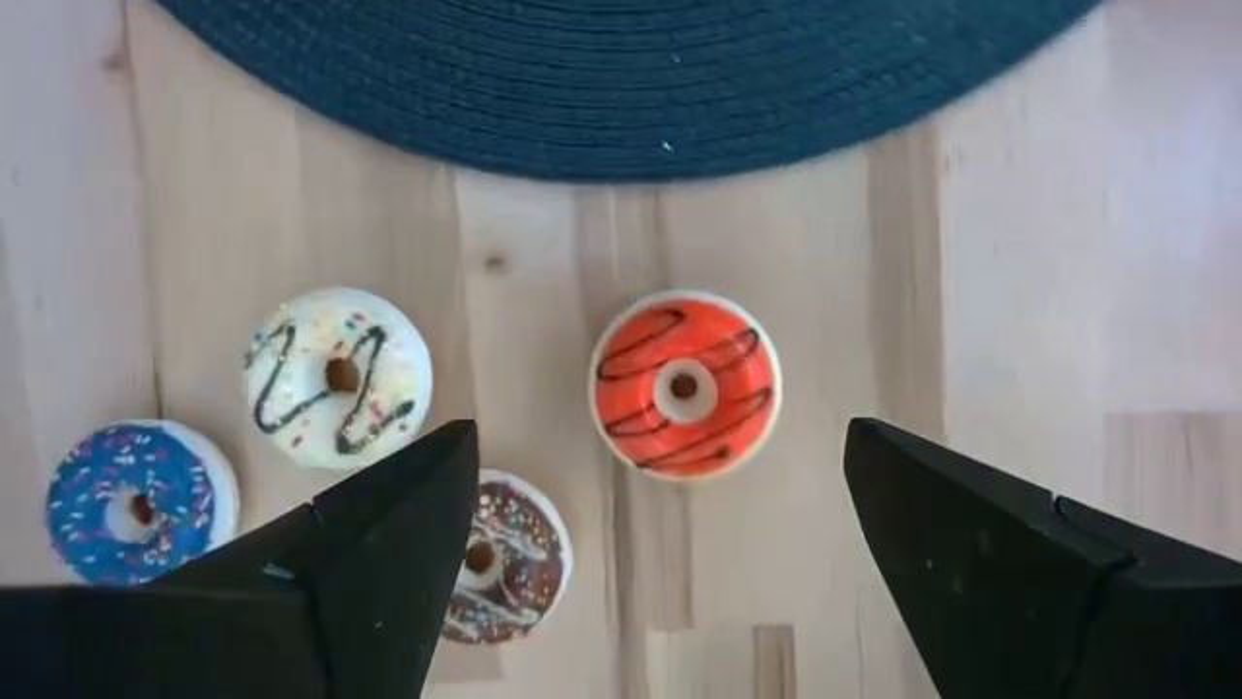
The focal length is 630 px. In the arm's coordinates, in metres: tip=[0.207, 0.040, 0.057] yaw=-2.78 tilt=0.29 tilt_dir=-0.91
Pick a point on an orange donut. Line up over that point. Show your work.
Orange donut: at (684, 385)
Going straight down, the gripper lands at: (678, 407)
Error right in the image ≈ 0.002 m
Error up in the image ≈ 0.006 m
Image right, in the arm's axes = (cos(yaw), sin(yaw)) = (cos(-2.78), sin(-2.78)) = (-0.935, -0.354)
Image up, in the arm's axes = (-sin(yaw), cos(yaw)) = (0.354, -0.935)
Move = error right * image right + error up * image up = 0.002 * (-0.935, -0.354) + 0.006 * (0.354, -0.935) = (0.000, -0.006) m
New position = tip + move = (0.207, 0.040) + (0.000, -0.006) = (0.207, 0.034) m
Length of the move = sqrt(0.000^2 + (-0.006)^2) = 0.006 m
Lined up to begin with (within 0.02 m)? 0.006 < 0.02, so yes
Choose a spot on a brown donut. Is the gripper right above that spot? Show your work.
Brown donut: at (507, 554)
Going straight down, the gripper lands at: (678, 407)
Error right in the image ≈ -0.044 m
Error up in the image ≈ -0.040 m
Image right, in the arm's axes = (cos(yaw), sin(yaw)) = (cos(-2.78), sin(-2.78)) = (-0.935, -0.354)
Image up, in the arm's axes = (-sin(yaw), cos(yaw)) = (0.354, -0.935)
Move = error right * image right + error up * image up = -0.044 * (-0.935, -0.354) + (-0.040) * (0.354, -0.935) = (0.027, 0.053) m
New position = tip + move = (0.207, 0.040) + (0.027, 0.053) = (0.234, 0.093) m
Length of the move = sqrt(0.027^2 + 0.053^2) = 0.059 m
Lined up (within 0.02 m)? 0.059 >= 0.02, so no
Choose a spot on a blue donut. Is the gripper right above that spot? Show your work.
Blue donut: at (142, 499)
Going straight down, the gripper lands at: (678, 407)
Error right in the image ≈ -0.145 m
Error up in the image ≈ -0.028 m
Image right, in the arm's axes = (cos(yaw), sin(yaw)) = (cos(-2.78), sin(-2.78)) = (-0.935, -0.354)
Image up, in the arm's axes = (-sin(yaw), cos(yaw)) = (0.354, -0.935)
Move = error right * image right + error up * image up = -0.145 * (-0.935, -0.354) + (-0.028) * (0.354, -0.935) = (0.126, 0.078) m
New position = tip + move = (0.207, 0.040) + (0.126, 0.078) = (0.333, 0.118) m
Length of the move = sqrt(0.126^2 + 0.078^2) = 0.148 m
Lined up (within 0.02 m)? 0.148 >= 0.02, so no
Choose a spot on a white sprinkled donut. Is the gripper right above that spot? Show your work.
White sprinkled donut: at (334, 375)
Going straight down, the gripper lands at: (678, 407)
Error right in the image ≈ -0.092 m
Error up in the image ≈ 0.006 m
Image right, in the arm's axes = (cos(yaw), sin(yaw)) = (cos(-2.78), sin(-2.78)) = (-0.935, -0.354)
Image up, in the arm's axes = (-sin(yaw), cos(yaw)) = (0.354, -0.935)
Move = error right * image right + error up * image up = -0.092 * (-0.935, -0.354) + 0.006 * (0.354, -0.935) = (0.088, 0.027) m
New position = tip + move = (0.207, 0.040) + (0.088, 0.027) = (0.295, 0.067) m
Length of the move = sqrt(0.088^2 + 0.027^2) = 0.092 m
Lined up (within 0.02 m)? 0.092 >= 0.02, so no
